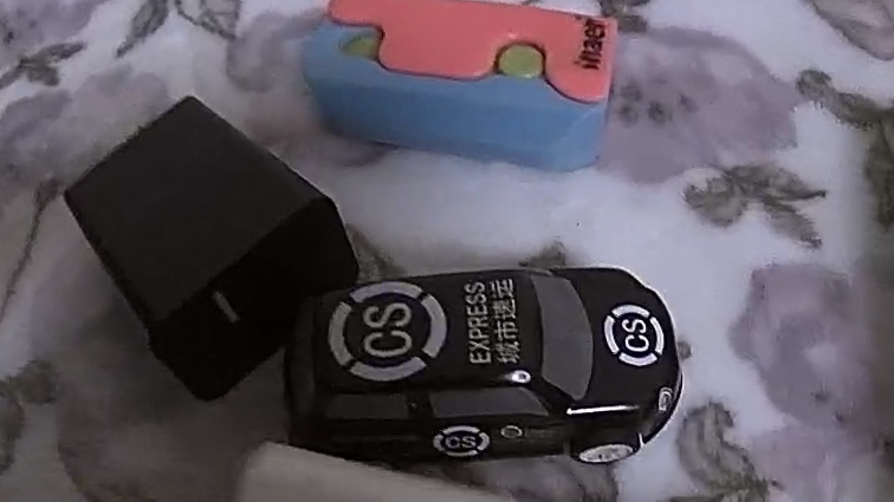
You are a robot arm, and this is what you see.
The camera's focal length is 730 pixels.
the black toy car @ <504, 360> real width: 0.032 m
camera-to-black toy car @ <504, 360> distance: 0.114 m
the black toy car @ <504, 360> longest dimension: 0.069 m
